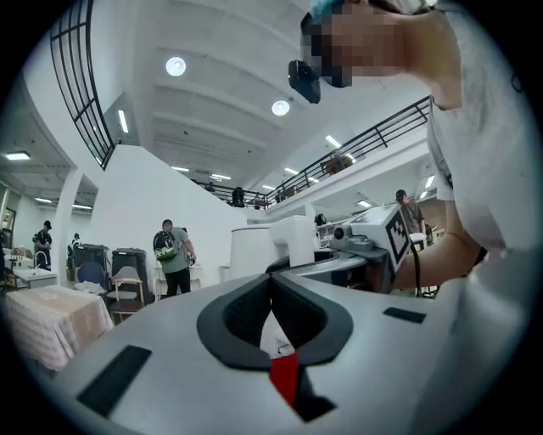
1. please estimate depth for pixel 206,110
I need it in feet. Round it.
10 ft
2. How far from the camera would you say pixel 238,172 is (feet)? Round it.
19 ft
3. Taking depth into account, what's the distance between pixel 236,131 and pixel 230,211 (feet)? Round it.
10 ft
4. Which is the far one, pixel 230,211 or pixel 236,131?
pixel 236,131
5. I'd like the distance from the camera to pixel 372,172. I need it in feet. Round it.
8 ft
